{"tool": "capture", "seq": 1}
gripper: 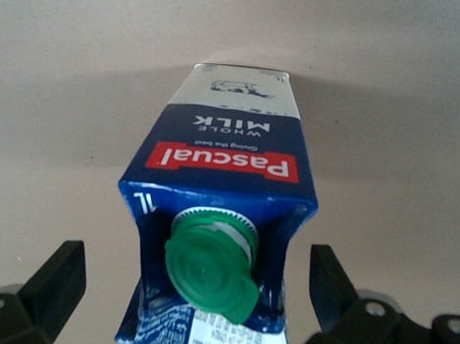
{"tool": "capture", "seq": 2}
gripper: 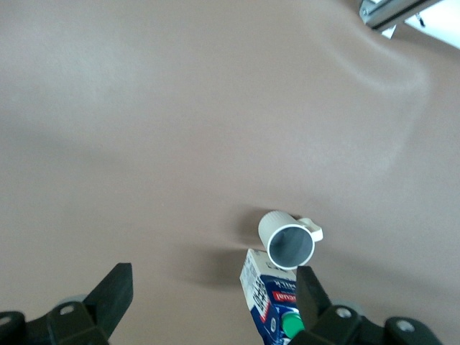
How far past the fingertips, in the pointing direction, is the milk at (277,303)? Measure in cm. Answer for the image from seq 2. 22.8
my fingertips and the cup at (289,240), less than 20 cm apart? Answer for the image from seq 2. Nope
